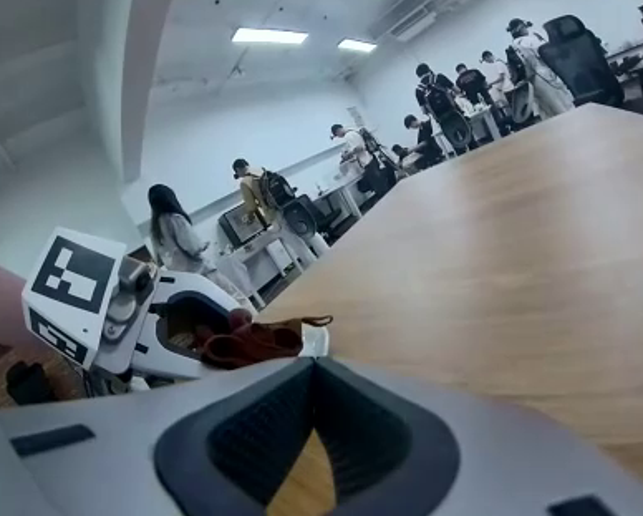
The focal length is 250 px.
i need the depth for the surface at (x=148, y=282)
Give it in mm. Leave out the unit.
187
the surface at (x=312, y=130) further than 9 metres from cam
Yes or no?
no
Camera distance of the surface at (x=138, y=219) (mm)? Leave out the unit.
1936
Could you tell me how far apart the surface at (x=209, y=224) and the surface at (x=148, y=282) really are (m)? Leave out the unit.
2.538
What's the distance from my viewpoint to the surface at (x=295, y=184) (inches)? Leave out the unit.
126.8
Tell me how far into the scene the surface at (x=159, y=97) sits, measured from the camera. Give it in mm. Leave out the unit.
2125
